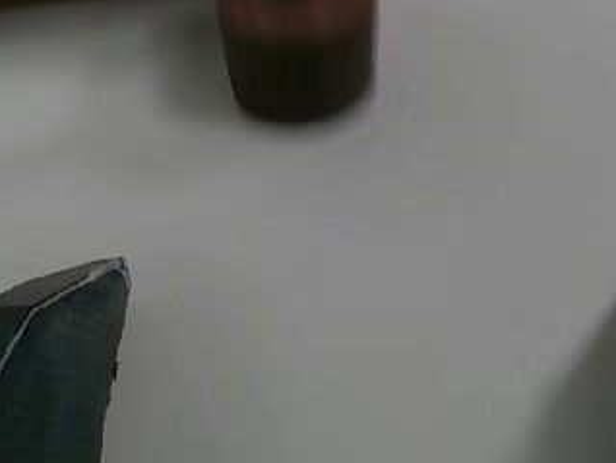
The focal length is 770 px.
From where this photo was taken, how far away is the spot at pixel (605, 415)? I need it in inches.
Its depth is about 3.8 in.

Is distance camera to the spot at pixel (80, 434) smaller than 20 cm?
yes

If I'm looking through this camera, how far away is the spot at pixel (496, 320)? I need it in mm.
Roughly 104 mm from the viewpoint.

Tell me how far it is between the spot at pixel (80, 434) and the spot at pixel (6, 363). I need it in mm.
22 mm

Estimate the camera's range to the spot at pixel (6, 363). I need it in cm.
Around 6.9 cm.

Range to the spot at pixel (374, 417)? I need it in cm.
Looks like 9.7 cm.

